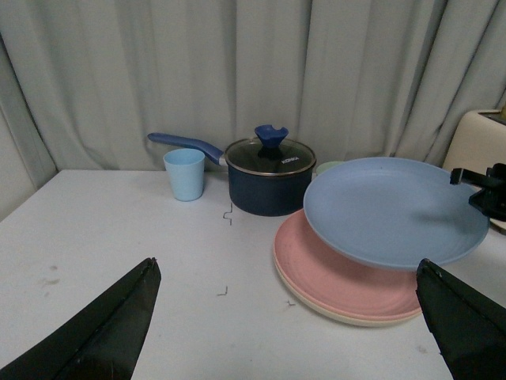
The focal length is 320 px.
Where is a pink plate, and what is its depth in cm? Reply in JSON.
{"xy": [350, 292], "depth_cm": 40.9}
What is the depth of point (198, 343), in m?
0.357
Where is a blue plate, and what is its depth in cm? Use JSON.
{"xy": [390, 213], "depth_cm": 42.8}
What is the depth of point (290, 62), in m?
0.568
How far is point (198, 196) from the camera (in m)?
0.619
